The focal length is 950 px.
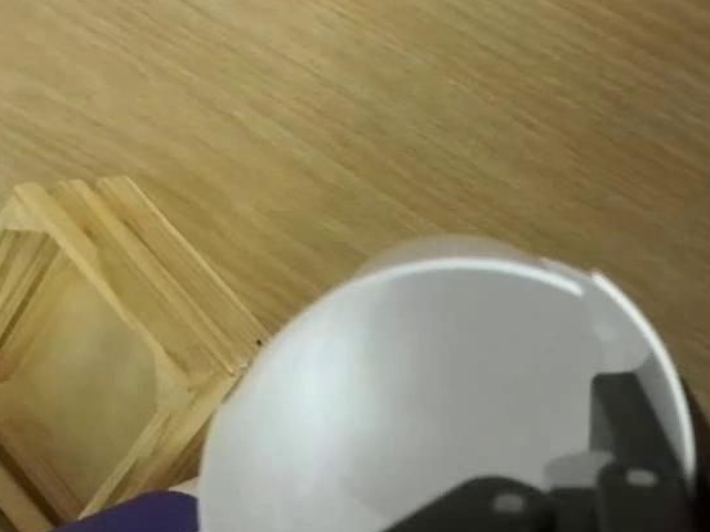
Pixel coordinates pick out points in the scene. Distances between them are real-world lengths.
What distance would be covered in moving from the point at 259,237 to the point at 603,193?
149mm

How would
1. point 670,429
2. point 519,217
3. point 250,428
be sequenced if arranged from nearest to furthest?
point 670,429, point 250,428, point 519,217

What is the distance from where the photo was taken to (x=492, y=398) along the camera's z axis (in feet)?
0.626

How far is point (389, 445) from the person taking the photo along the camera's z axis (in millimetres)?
198

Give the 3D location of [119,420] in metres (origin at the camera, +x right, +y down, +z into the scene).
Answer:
(-0.110, 0.074, 0.463)

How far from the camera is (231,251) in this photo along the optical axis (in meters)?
0.411

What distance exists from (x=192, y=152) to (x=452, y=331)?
248 millimetres

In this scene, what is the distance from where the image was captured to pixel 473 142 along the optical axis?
0.344 meters

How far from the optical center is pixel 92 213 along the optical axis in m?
0.406

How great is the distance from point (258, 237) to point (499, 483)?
292 mm

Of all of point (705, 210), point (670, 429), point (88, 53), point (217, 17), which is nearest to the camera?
point (670, 429)

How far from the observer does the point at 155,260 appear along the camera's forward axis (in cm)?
40.2

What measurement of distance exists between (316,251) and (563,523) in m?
0.272

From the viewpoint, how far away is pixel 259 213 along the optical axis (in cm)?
40.0

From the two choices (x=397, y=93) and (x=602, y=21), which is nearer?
(x=602, y=21)

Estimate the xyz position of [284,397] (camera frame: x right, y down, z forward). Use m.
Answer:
(-0.014, 0.026, 0.191)

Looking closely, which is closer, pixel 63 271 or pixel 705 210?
pixel 705 210

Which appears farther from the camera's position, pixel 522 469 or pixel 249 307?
pixel 249 307

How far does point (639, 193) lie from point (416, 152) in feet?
0.284

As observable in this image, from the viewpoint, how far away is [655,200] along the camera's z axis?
12.23 inches

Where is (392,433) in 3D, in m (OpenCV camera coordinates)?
(0.008, 0.035, 0.198)

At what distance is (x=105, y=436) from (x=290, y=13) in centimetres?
22.3

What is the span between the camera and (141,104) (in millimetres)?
424
